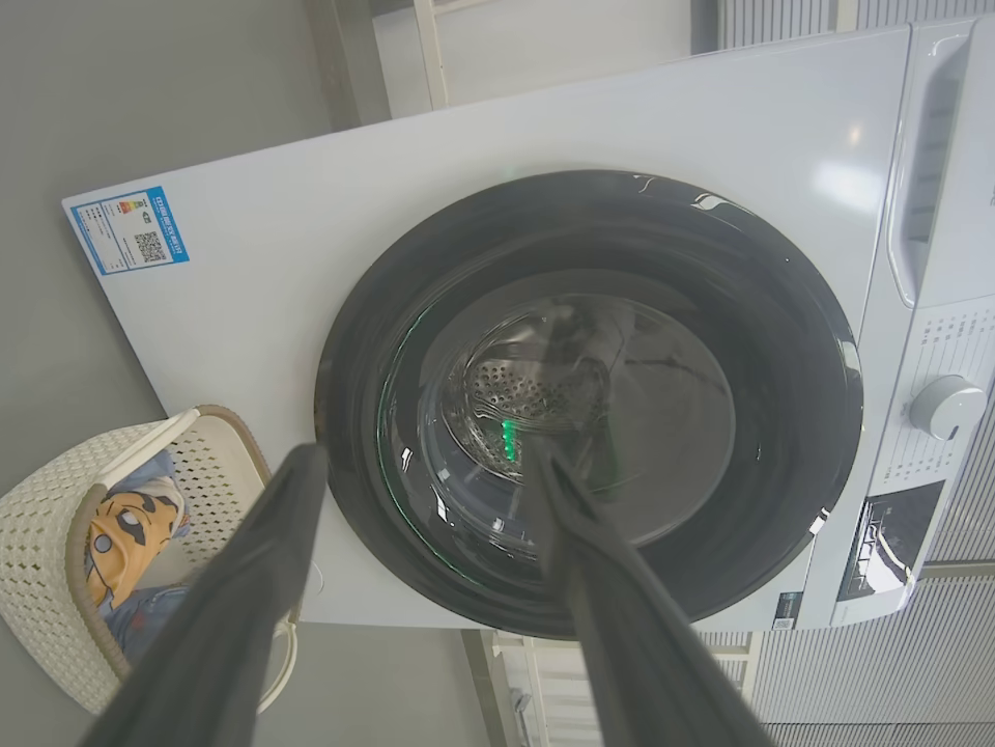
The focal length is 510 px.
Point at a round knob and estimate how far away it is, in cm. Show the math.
Position in the image: (947, 408)
Edges: (930, 435), (965, 380)
Apparent size = sqrt((965 - 930)**2 + (435 - 380)**2) = 65 px
Real size ~ 5.3 cm
Distance = focal length * real size / apparent size = 510 * 5.3 / 65 = 41.6 cm
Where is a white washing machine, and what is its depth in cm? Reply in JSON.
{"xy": [666, 266], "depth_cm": 39.4}
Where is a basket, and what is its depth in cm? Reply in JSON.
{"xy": [30, 541], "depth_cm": 36.1}
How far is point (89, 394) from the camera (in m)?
0.510
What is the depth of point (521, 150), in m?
0.385
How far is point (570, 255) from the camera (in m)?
0.406
